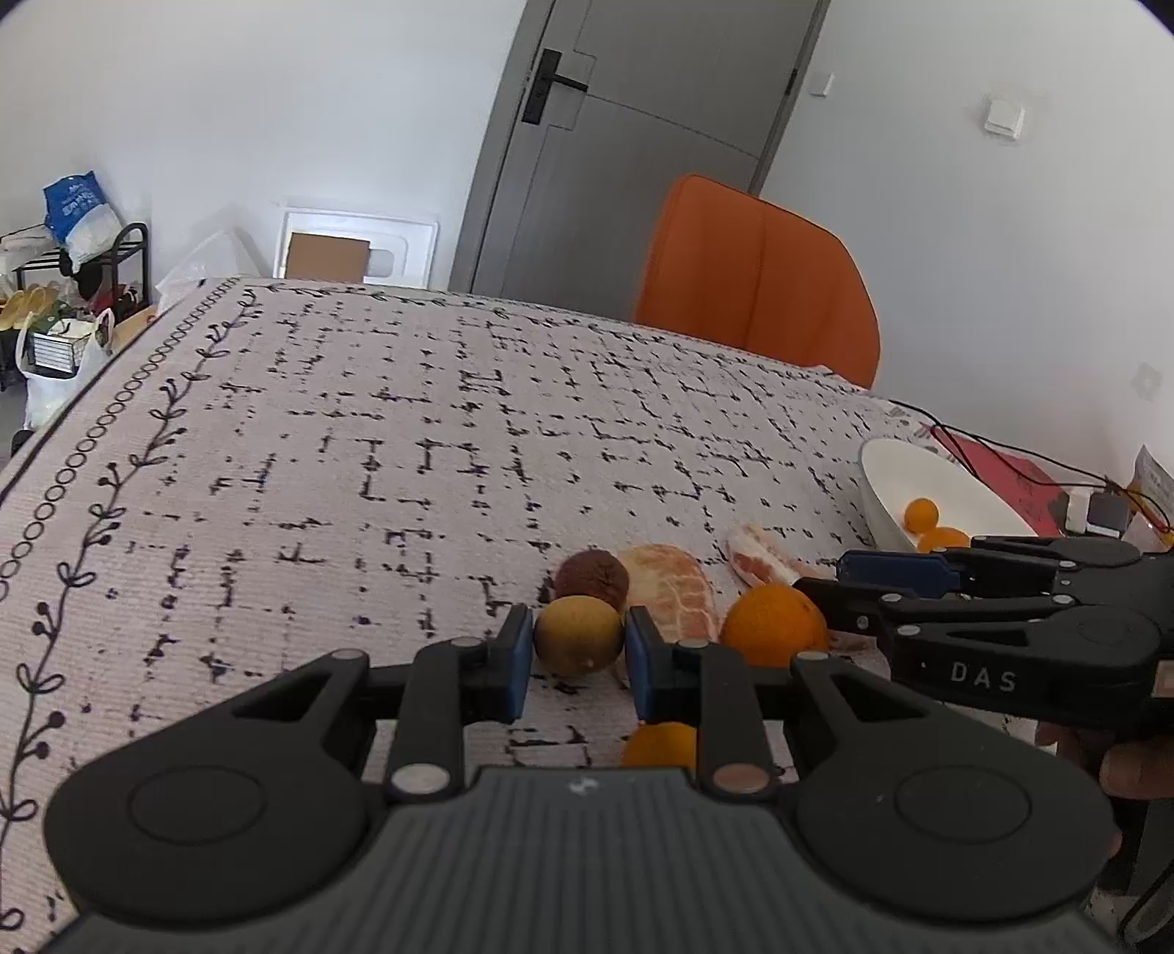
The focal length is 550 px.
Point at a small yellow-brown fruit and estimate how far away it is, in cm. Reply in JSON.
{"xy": [580, 630], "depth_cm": 14.2}
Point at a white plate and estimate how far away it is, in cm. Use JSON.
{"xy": [899, 472], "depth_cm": 33.2}
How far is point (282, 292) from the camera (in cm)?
33.8
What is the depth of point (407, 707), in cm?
7.6
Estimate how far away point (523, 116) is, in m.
1.27
